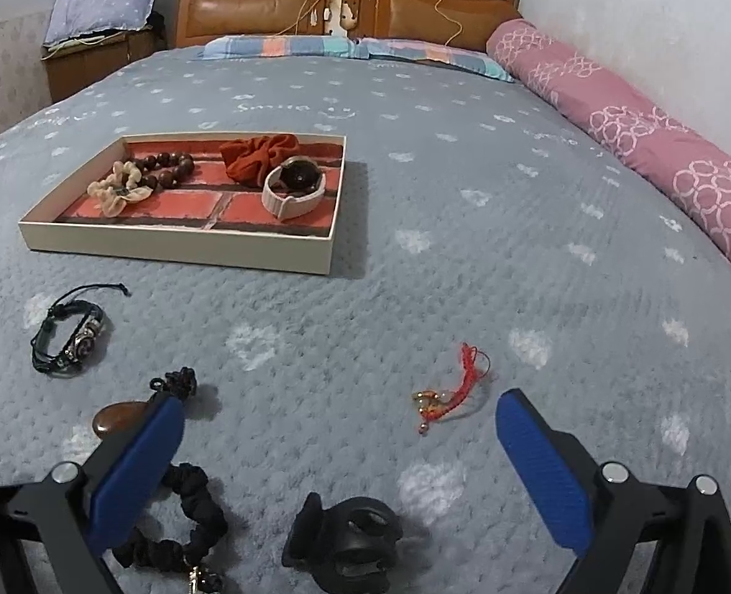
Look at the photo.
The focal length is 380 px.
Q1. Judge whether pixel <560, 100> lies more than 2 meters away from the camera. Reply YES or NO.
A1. NO

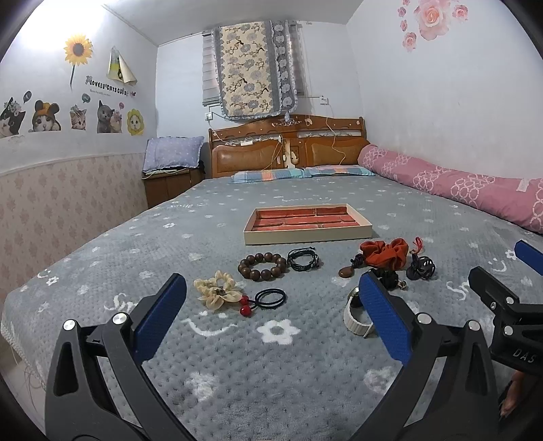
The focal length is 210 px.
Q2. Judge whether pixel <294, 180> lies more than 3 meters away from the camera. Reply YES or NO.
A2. NO

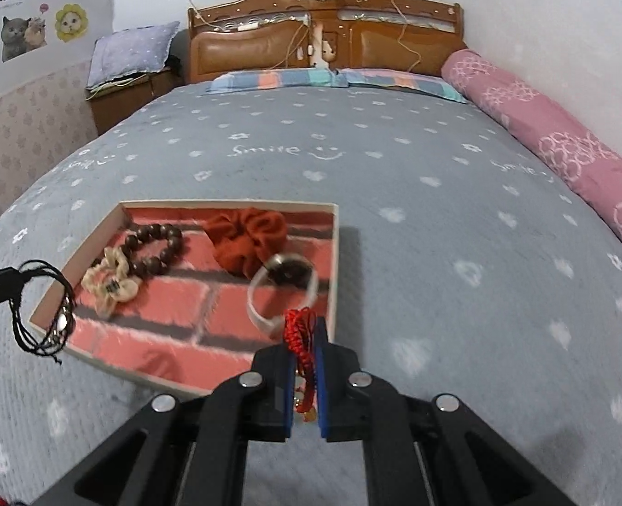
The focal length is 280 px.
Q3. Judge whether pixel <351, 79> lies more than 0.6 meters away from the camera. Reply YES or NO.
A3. YES

